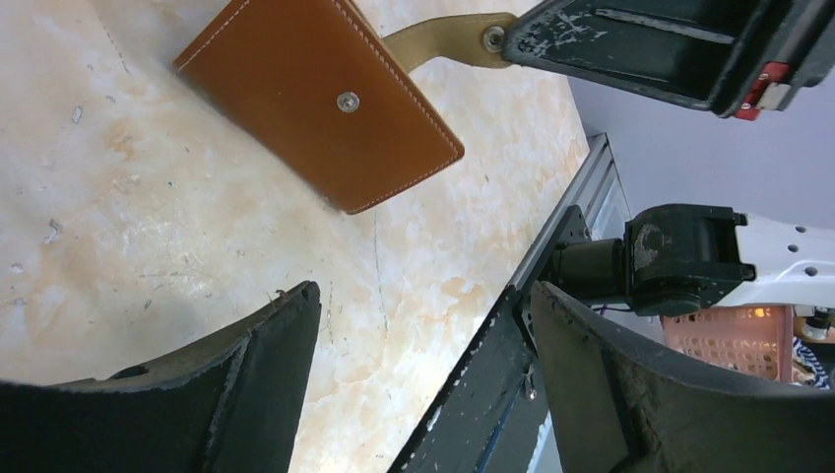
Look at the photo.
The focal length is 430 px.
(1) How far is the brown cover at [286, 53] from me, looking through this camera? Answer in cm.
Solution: approx. 16.8 centimeters
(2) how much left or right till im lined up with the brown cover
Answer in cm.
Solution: left 5.5 centimeters
